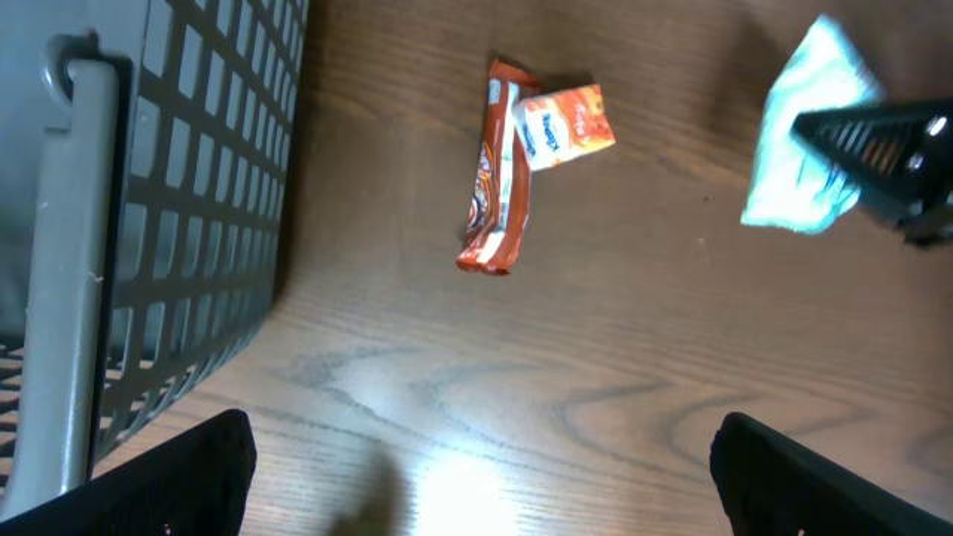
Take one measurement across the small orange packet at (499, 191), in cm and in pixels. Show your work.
Actual size ≈ 16.8 cm
Endpoints: (485, 273), (522, 70)
Size in the image = √((522 − 485)² + (273 − 70)²) = 206 px
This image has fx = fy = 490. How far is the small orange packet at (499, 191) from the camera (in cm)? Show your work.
Depth = focal length × actual size / size in the image = 490 × 16.8 / 206 = 40.0 cm
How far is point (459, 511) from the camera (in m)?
0.407
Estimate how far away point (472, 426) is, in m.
0.408
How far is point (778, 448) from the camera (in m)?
0.077
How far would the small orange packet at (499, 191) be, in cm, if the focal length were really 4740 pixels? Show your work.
Depth = focal length × actual size / size in the image = 4740 × 16.8 / 206 = 386.6 cm
